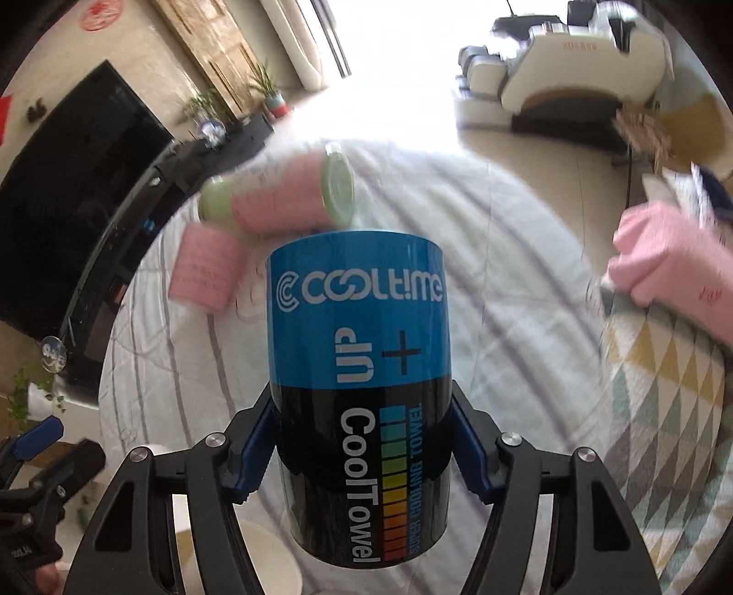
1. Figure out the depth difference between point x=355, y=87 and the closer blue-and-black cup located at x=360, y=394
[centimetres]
168 cm
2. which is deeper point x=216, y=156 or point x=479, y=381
Point x=216, y=156
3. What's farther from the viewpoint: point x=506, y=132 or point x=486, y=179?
Point x=506, y=132
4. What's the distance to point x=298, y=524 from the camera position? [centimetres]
8 cm
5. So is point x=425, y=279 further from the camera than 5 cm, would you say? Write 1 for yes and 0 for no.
1
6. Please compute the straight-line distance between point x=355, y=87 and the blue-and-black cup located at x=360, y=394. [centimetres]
250 cm
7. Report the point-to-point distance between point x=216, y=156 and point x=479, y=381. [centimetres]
185 cm
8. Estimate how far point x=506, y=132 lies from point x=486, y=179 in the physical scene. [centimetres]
147 cm
